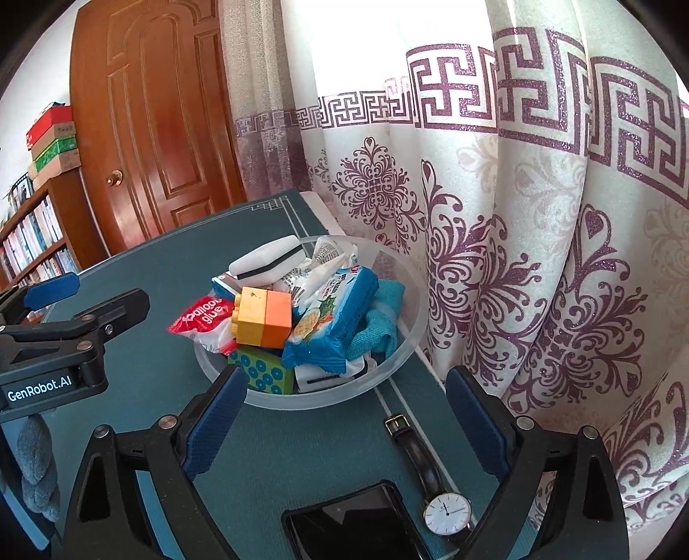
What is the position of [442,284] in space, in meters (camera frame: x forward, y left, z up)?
(0.166, -0.064, 0.005)

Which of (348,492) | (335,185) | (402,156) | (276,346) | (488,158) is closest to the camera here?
(488,158)

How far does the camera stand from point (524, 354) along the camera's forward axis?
126 mm

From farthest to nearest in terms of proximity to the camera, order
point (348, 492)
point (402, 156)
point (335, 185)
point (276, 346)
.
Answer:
point (335, 185) > point (402, 156) > point (276, 346) > point (348, 492)

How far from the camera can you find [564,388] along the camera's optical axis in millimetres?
118

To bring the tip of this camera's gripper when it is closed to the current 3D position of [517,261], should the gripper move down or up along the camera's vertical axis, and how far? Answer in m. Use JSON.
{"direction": "up", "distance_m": 0.050}

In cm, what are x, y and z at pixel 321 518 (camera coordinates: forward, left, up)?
(11.9, 1.5, -14.1)

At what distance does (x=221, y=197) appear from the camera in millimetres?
978

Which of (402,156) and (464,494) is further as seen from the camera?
(402,156)

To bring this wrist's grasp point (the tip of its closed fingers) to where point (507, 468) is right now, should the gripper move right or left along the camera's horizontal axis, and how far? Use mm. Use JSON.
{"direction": "right", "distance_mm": 44}

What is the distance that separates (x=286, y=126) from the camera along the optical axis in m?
0.53

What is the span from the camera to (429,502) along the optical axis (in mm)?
122

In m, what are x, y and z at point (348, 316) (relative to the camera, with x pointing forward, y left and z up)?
(0.182, -0.002, -0.017)

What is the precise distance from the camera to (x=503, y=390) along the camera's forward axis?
149 mm

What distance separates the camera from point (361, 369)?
17.7 cm

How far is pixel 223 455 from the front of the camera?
0.16 m

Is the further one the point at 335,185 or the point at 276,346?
the point at 335,185

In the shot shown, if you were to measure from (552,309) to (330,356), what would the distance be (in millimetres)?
138

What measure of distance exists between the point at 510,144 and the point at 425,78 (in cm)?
6.0

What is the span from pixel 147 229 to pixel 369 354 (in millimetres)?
1189

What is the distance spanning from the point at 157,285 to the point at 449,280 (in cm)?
42.8

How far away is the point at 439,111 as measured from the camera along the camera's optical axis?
4.14 inches

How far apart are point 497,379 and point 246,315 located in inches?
6.73

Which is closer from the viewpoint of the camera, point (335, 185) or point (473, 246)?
point (473, 246)

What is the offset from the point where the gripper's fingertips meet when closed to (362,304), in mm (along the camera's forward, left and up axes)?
(66, -11, 27)

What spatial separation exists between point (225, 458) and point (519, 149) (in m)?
0.26

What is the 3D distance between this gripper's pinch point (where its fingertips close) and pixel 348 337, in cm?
4.6
